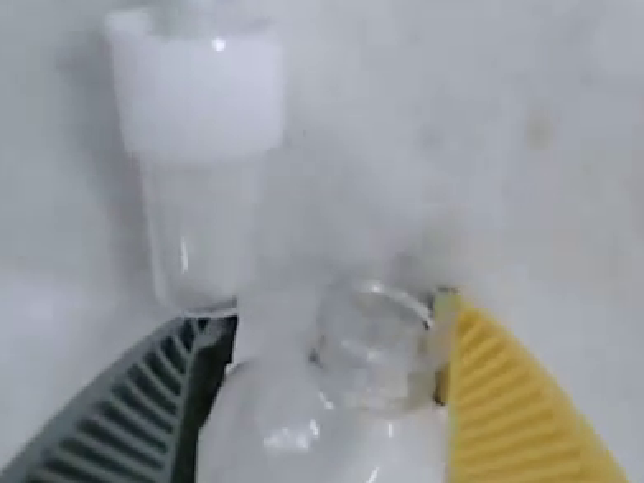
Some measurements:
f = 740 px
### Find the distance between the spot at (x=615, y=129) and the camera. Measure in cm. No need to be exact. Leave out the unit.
12

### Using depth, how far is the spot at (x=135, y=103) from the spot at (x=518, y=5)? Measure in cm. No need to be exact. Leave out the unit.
6

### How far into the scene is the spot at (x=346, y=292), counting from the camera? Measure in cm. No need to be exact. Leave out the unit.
13

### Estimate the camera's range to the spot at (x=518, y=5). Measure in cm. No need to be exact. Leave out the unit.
11

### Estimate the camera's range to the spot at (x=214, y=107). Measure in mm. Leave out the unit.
108

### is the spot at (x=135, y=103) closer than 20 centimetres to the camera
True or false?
True

